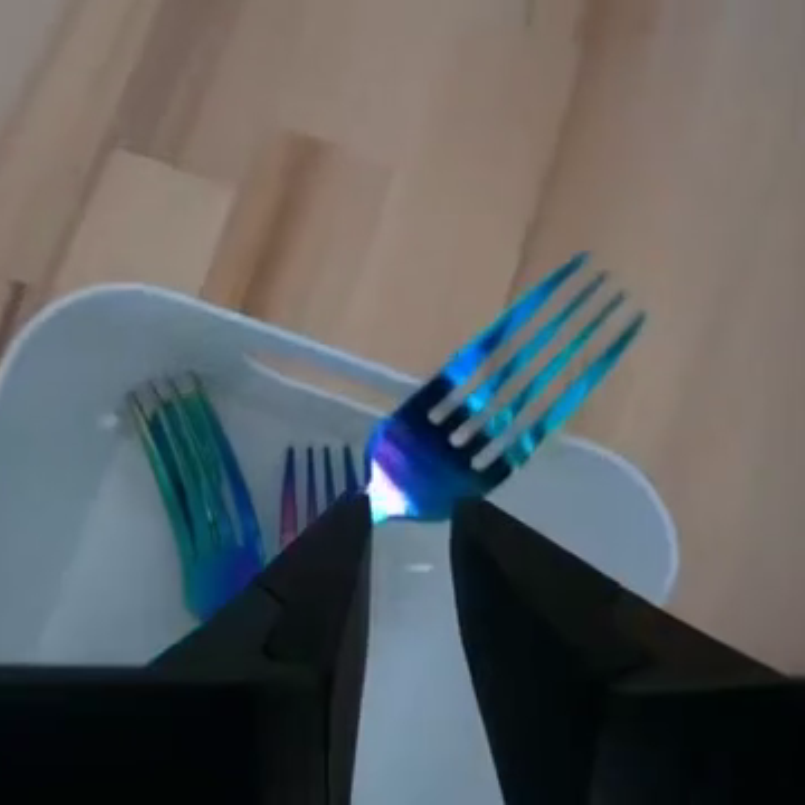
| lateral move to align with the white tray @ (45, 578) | Left by 96 mm |
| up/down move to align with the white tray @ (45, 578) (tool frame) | Down by 57 mm |
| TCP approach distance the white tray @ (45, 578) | 75 mm |
